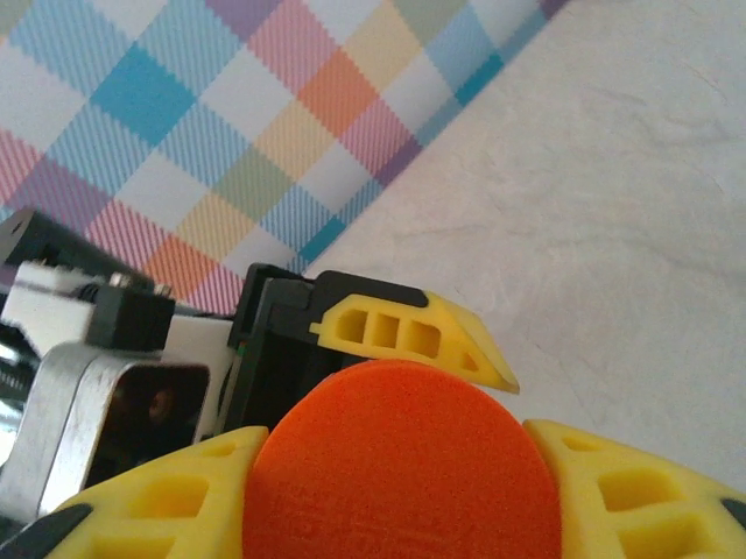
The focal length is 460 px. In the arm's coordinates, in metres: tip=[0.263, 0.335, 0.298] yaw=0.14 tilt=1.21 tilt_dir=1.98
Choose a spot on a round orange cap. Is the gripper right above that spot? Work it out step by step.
Round orange cap: pixel (401, 466)
Spot straight below the gripper: (374, 453)
Error right in the image ≈ 0.017 m
Error up in the image ≈ -0.009 m
Image right, in the arm's axes = (cos(yaw), sin(yaw)) = (cos(0.14), sin(0.14)) = (0.990, 0.140)
Image up, in the arm's axes = (-sin(yaw), cos(yaw)) = (-0.140, 0.990)
Move = error right × image right + error up × image up = 0.017 × (0.990, 0.140) + (-0.009) × (-0.140, 0.990) = (0.018, -0.007) m
Goal = tip + move = (0.263, 0.335) + (0.018, -0.007) = (0.281, 0.328) m
Distance to move = √(0.018² + (-0.007)²) = 0.019 m
Lined up (within 0.02 m)? 0.019 < 0.02, so yes
